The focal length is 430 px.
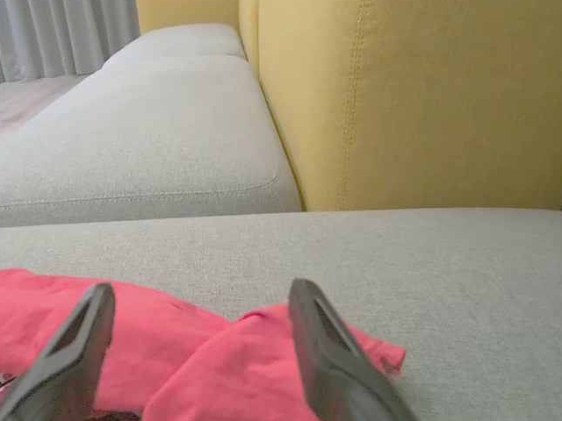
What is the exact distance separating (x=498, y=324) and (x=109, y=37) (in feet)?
12.462

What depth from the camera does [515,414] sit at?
0.776 ft

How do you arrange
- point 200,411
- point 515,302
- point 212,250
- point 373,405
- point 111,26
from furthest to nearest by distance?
point 111,26 > point 212,250 > point 515,302 > point 200,411 > point 373,405

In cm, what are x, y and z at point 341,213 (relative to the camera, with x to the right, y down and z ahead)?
(6.1, 0.4, 47.7)

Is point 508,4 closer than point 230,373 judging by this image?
No

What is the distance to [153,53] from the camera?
5.512ft

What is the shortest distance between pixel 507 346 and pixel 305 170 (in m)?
0.429

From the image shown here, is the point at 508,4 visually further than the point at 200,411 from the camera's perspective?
Yes

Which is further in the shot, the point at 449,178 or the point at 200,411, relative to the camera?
the point at 449,178

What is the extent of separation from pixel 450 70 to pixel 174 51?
55.24 inches

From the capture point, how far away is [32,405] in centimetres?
6.5

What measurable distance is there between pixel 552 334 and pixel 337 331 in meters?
0.260

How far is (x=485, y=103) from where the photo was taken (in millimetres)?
525

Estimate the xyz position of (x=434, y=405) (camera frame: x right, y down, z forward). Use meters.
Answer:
(0.081, 0.104, 0.237)

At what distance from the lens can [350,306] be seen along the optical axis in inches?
11.98

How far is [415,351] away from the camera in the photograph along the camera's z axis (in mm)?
271

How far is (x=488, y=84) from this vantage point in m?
0.516

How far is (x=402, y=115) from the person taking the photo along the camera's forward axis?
1.730ft

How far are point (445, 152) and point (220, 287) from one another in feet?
1.134

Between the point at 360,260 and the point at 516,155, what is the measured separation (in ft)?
0.991

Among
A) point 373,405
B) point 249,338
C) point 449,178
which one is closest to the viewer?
point 373,405

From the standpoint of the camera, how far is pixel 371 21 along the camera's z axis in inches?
19.49

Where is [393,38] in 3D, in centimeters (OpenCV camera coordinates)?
(11.2, -17.5, 49.4)
